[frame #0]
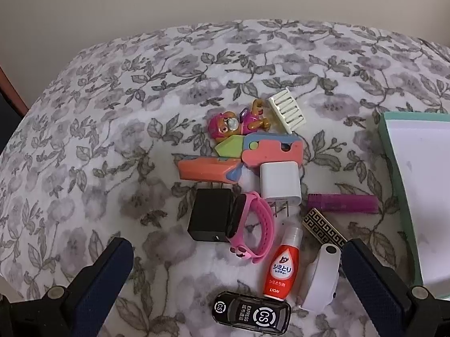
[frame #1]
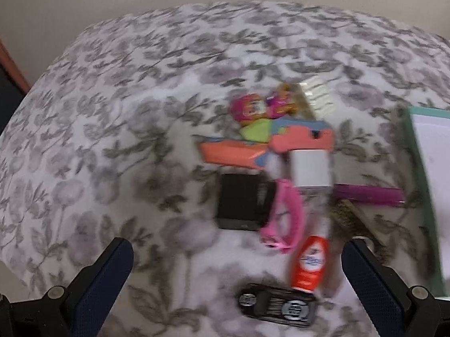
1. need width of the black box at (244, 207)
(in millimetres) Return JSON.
{"result_mm": 55}
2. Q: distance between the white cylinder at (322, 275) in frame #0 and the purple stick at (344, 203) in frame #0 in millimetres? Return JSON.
{"result_mm": 95}
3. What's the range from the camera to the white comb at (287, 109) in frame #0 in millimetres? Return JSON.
{"result_mm": 288}
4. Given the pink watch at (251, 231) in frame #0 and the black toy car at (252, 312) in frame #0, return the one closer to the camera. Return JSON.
{"result": "black toy car"}
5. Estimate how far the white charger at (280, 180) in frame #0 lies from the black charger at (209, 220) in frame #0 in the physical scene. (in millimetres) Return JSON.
{"result_mm": 84}
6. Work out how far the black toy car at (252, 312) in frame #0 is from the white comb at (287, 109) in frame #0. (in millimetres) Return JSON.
{"result_mm": 226}
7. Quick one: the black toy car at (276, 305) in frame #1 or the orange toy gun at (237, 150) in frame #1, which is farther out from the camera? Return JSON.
{"result": "orange toy gun"}
